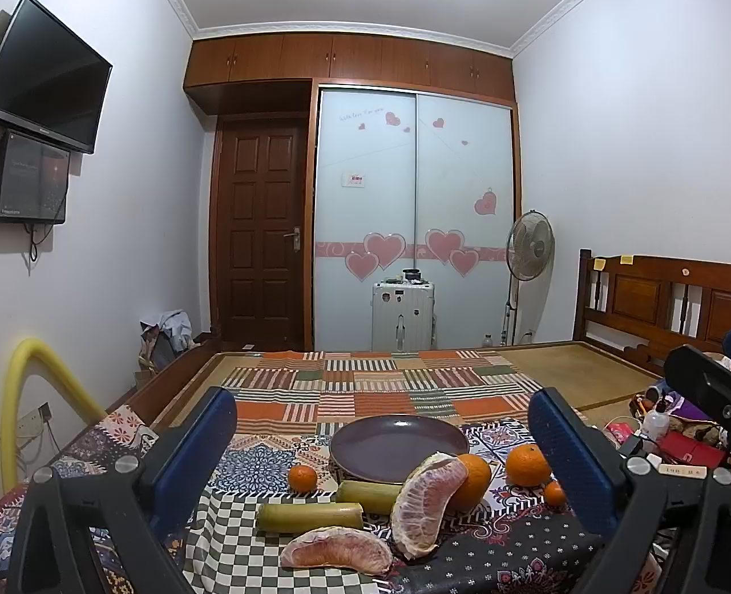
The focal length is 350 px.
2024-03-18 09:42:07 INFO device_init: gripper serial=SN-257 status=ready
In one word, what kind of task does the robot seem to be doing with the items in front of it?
Sorting
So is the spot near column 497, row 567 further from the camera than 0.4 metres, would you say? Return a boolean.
false
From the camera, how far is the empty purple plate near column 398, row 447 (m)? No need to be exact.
0.5 metres
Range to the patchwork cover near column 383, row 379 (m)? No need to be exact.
1.3 metres
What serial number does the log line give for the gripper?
SN-257
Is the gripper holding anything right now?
No, its jaws are wide open and not holding anything.
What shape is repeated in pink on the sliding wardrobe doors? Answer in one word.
Hearts
